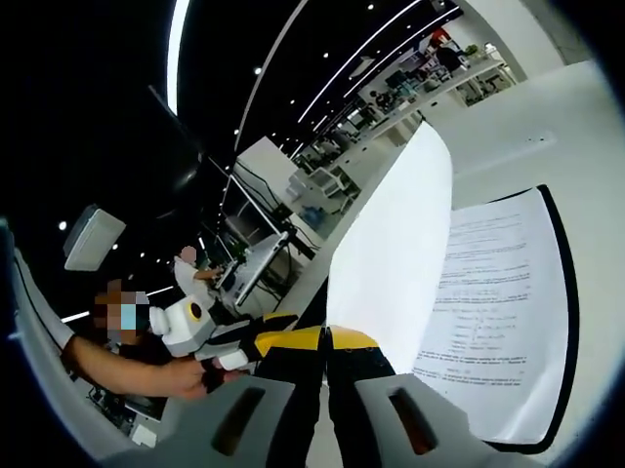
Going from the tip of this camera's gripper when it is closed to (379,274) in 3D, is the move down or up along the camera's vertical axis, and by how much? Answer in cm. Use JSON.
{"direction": "up", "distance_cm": 3.8}

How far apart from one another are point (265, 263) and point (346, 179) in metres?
2.97

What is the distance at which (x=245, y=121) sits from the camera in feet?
11.37

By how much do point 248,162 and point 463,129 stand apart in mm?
4615

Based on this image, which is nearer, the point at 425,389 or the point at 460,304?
the point at 425,389

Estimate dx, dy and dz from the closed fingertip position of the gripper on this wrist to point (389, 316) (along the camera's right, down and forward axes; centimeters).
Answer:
(4.2, -0.9, 0.3)

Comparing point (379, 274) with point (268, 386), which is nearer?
point (268, 386)

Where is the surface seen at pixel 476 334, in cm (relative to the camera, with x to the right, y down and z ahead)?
(14.4, 9.0, 13.6)

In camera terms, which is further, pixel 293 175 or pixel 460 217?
pixel 293 175

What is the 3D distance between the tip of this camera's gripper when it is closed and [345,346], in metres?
0.04

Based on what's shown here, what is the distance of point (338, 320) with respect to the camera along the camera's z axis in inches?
4.55

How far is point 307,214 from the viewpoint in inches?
165.90

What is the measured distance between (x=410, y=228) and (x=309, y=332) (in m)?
0.10

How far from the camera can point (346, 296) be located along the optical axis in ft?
0.40

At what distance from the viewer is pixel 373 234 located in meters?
0.14

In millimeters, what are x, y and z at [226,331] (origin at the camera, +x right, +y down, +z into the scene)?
(-135, 131, 250)

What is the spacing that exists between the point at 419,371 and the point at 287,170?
4.79 meters

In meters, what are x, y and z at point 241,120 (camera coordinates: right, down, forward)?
(-1.563, -2.327, 3.355)

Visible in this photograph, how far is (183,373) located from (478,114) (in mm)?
1024

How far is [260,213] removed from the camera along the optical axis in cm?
58.5

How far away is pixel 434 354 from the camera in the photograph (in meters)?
0.16

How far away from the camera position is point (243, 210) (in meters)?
0.66

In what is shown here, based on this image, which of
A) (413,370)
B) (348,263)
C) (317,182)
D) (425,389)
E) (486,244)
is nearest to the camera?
(425,389)

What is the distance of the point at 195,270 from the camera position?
6.461 feet

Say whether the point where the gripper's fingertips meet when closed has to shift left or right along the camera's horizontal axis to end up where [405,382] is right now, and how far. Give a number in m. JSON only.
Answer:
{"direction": "right", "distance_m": 0.025}

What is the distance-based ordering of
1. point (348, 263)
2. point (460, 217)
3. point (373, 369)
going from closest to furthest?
point (373, 369) → point (348, 263) → point (460, 217)

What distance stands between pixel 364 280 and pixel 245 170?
16.150ft
